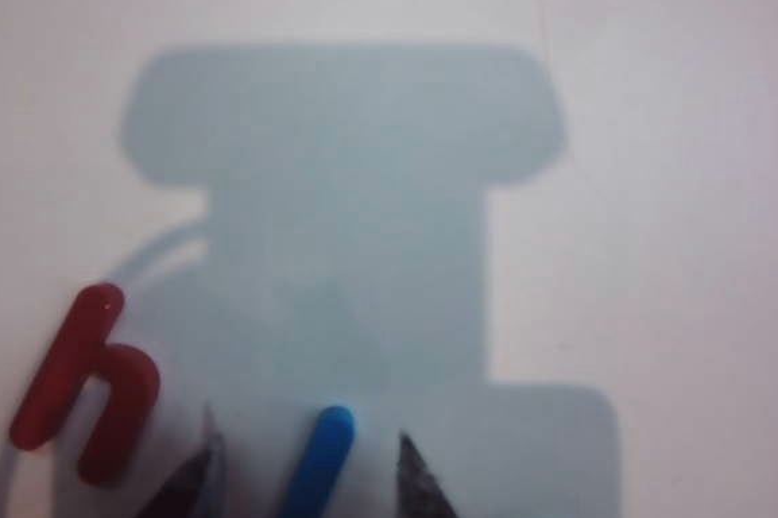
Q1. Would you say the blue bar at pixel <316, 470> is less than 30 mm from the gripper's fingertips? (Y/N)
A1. Y

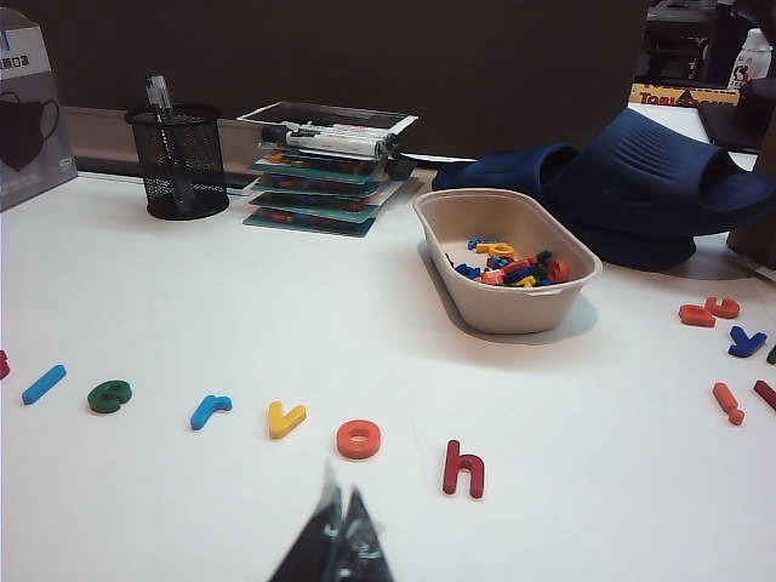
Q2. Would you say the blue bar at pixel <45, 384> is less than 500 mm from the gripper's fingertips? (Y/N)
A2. Y

